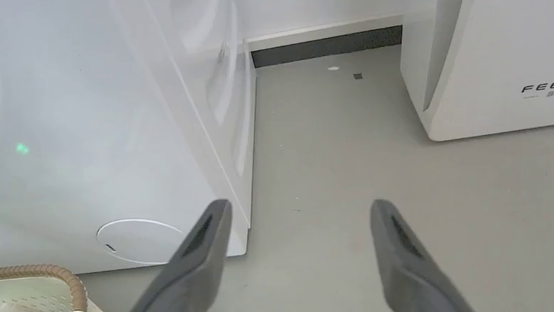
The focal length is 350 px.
> Which one is more in the foreground, the spot near x=551, y=30 or the spot near x=20, y=114?
the spot near x=20, y=114
> Depth estimate for the basket near x=54, y=278, please. No need to be exact.
about 36 centimeters
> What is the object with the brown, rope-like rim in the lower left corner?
A basket
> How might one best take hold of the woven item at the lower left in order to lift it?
Grip it by its rim
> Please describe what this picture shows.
The picture shows a gripper's two grey fingers above a plain grey floor, with large white appliance-like objects on either side and part of a basket in the lower left corner.
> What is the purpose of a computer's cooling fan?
It moves air to carry heat away from the components.
